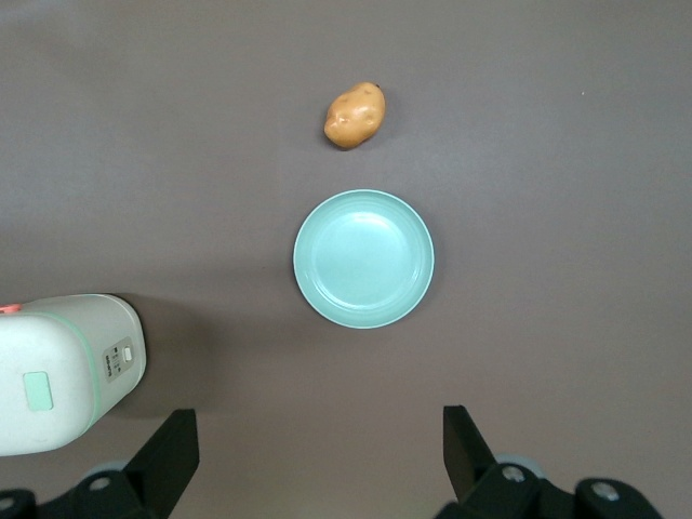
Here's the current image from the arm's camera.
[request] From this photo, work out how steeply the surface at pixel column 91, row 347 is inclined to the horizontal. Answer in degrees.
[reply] 86°.
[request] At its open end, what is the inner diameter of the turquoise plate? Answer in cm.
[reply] 18 centimeters.
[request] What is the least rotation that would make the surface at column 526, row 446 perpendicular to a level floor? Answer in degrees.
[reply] 90°.
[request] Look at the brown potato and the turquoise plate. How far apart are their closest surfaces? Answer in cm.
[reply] 6 centimeters.
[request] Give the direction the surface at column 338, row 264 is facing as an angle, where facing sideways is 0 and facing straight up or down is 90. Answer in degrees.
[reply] 89°.
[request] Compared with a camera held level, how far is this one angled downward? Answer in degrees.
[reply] 83°.
